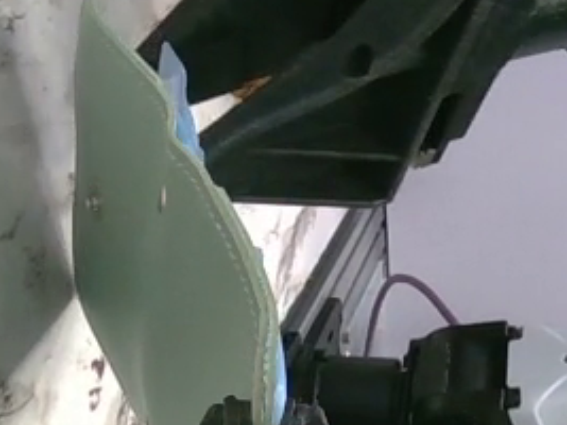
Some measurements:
true distance point (107, 94) to point (332, 321) = 43.6 centimeters
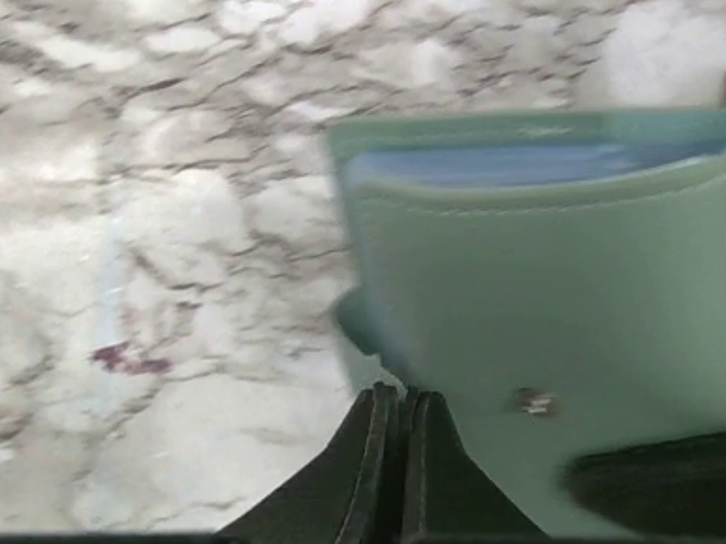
true distance point (290, 130) to point (202, 27) = 4.4 centimeters
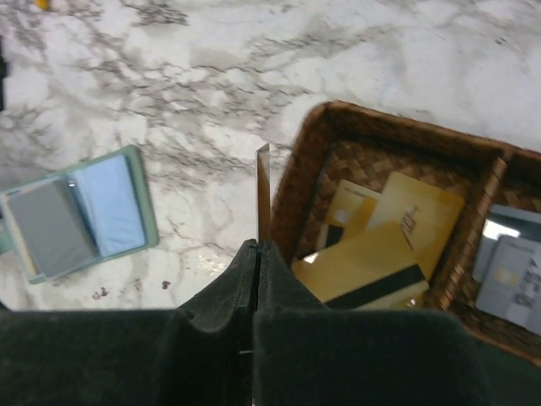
true distance point (211, 306) to point (172, 161) = 28.4 centimeters
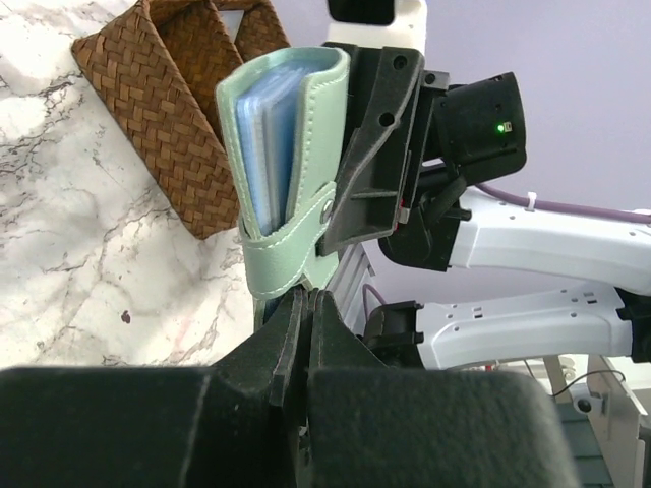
true distance point (255, 238) to point (475, 331) = 33.9 centimeters
